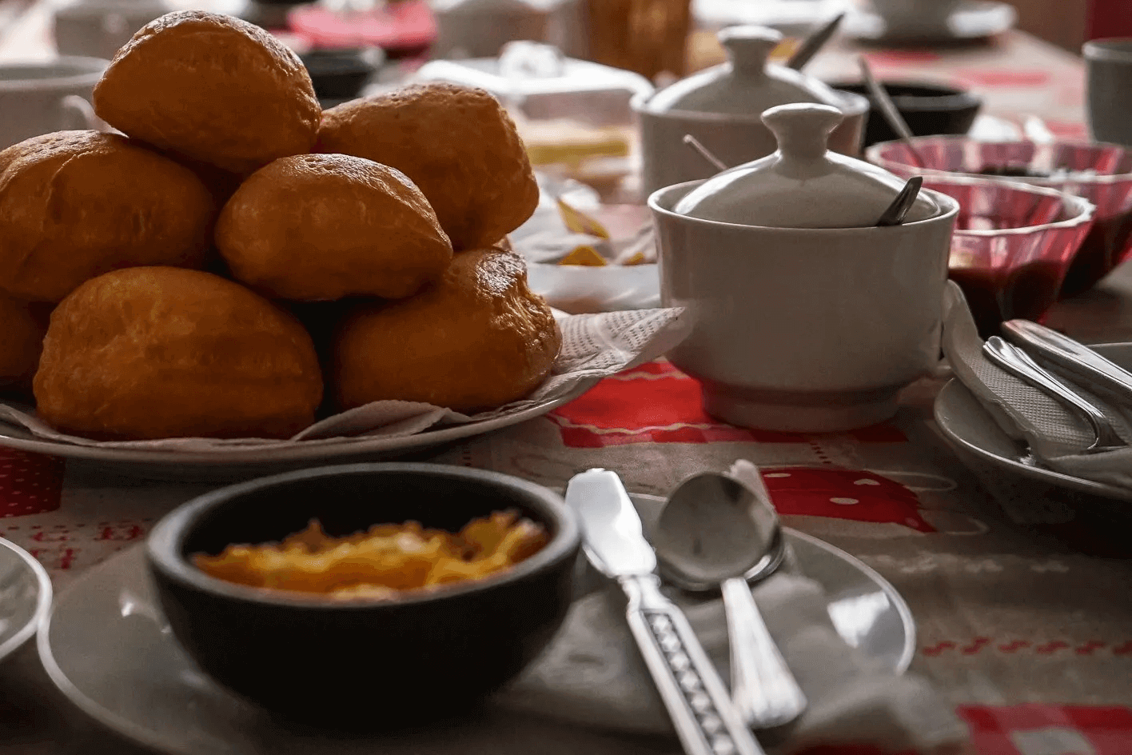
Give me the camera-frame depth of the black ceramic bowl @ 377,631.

~64.3 cm

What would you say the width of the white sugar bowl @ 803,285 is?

~10.8 cm

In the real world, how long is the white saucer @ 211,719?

~22.9 cm

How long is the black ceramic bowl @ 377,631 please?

~10.5 cm

